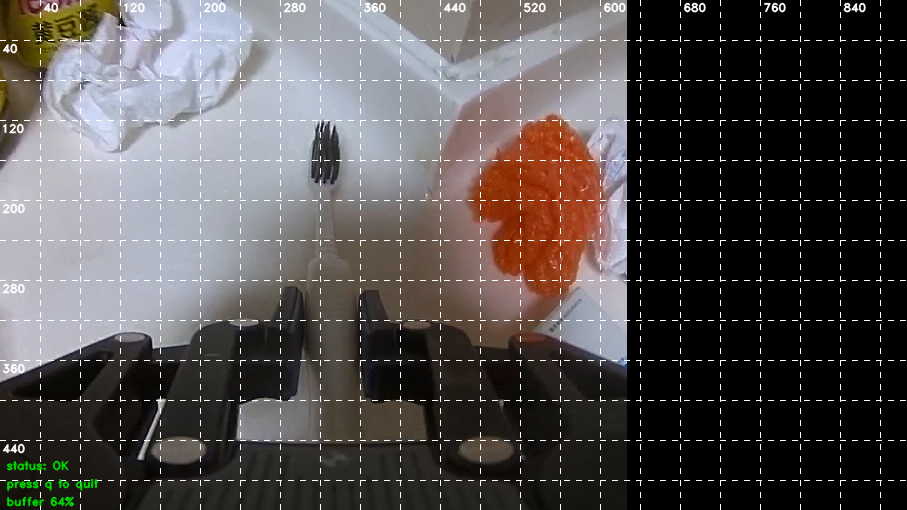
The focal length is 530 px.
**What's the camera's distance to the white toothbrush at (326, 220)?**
0.223 m.

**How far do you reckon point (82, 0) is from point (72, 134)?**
0.070 m.

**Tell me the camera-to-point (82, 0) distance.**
0.228 m.

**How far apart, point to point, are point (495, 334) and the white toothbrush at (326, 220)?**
0.086 m.

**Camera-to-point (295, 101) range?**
0.267 m.

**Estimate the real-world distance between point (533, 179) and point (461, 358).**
0.133 m.

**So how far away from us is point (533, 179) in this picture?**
0.198 m.

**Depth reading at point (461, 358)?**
0.092 m.

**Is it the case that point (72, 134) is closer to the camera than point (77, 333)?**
Nope.

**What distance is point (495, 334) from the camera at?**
0.205 m.

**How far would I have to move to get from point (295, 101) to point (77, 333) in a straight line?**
0.160 m.

